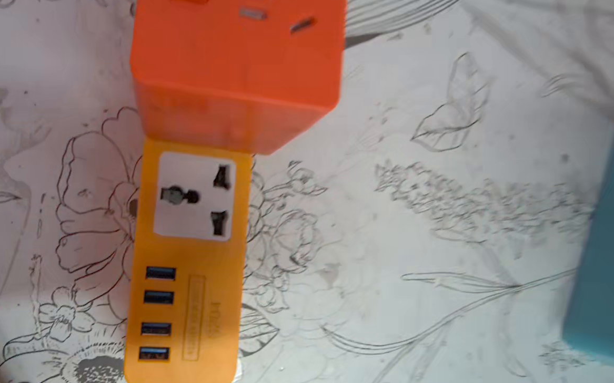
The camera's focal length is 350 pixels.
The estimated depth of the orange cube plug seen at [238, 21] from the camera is 9.5 centimeters.
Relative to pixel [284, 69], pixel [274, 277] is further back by 9.0 centimeters.
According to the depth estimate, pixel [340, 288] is 20.5 centimeters from the camera.
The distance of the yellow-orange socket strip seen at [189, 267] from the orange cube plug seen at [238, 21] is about 8.1 centimeters.
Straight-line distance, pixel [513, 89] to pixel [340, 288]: 16.5 centimeters.
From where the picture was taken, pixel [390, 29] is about 23.0 centimeters away.
